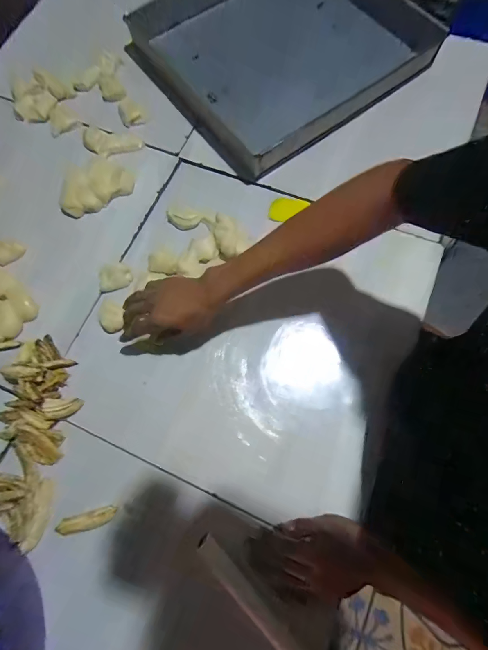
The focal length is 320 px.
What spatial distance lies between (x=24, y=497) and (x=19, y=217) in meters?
0.545

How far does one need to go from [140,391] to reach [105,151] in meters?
0.463

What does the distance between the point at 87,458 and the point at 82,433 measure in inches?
1.46

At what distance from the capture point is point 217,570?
0.398 m

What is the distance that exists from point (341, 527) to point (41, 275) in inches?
29.26

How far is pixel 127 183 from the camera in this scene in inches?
23.20

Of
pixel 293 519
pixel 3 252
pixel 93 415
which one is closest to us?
pixel 293 519

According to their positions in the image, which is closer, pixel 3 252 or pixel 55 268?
pixel 3 252

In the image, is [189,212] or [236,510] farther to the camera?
[189,212]

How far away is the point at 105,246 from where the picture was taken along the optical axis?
731 mm

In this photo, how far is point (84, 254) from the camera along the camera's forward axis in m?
0.729

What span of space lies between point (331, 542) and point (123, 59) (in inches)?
38.00

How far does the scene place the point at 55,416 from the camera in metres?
0.460

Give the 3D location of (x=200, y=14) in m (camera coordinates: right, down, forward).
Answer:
(-0.072, -0.517, 0.532)

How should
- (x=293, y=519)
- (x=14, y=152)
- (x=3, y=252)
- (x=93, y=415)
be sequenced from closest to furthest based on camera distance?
1. (x=293, y=519)
2. (x=93, y=415)
3. (x=3, y=252)
4. (x=14, y=152)

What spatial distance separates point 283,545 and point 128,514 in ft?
0.683

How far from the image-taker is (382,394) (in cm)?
42.4

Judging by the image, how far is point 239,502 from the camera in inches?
16.95

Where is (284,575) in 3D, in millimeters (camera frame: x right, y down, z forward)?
(49, 307, 391)

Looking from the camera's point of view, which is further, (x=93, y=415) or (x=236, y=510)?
(x=93, y=415)

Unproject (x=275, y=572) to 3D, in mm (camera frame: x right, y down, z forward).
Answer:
(38, 305, 394)

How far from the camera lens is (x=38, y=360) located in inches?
19.55

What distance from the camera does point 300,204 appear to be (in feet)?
1.849
